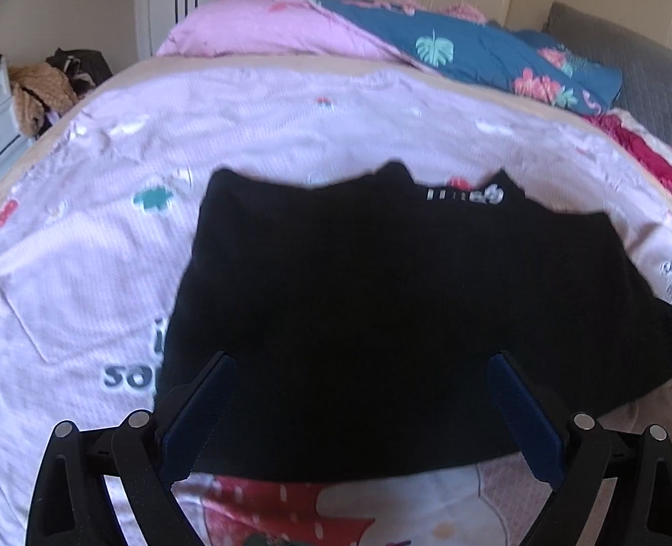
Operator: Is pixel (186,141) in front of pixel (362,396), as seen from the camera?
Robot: no
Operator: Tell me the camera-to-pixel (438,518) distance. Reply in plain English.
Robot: Around 114mm.
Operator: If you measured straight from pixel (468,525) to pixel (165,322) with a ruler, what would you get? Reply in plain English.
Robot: About 214mm.
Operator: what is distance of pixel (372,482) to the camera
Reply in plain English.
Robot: The depth is 131mm.
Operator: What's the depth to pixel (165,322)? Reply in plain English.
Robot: Roughly 178mm from the viewpoint.
